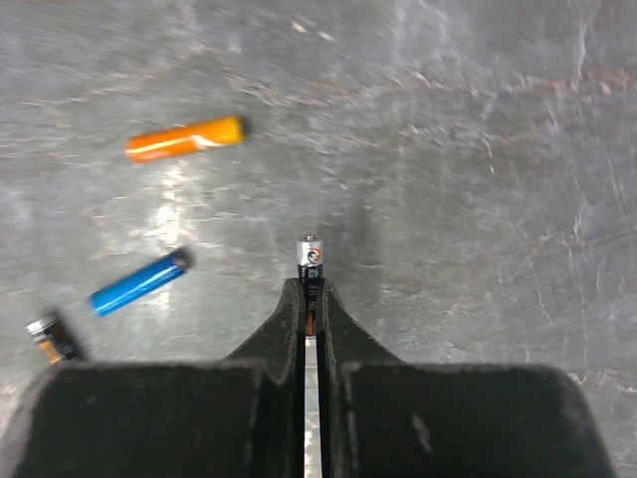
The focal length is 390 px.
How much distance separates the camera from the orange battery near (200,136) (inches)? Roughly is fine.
about 6 in

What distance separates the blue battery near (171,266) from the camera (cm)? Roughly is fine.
about 16 cm

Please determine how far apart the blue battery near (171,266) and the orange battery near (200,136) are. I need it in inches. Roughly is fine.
about 2 in

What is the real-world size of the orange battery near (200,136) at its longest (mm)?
about 45 mm

